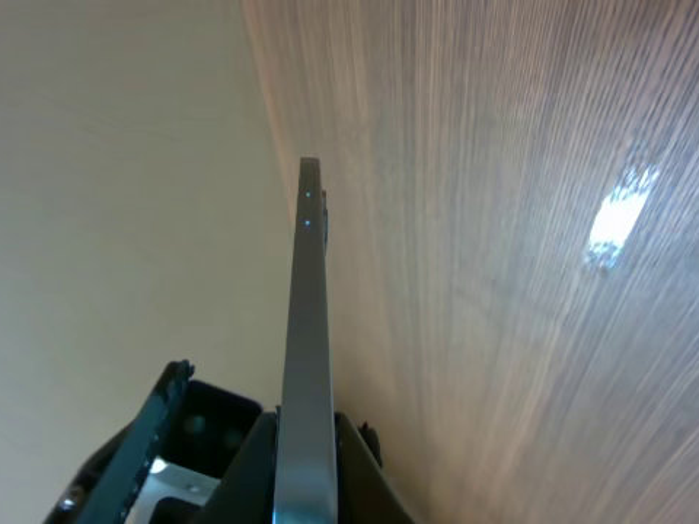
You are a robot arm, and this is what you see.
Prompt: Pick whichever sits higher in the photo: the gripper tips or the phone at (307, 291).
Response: the phone at (307, 291)

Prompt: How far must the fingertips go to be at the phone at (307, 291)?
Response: 2.9 centimetres

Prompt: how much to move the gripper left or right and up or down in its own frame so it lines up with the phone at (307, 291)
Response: 0.1 centimetres to the right, 2.3 centimetres up

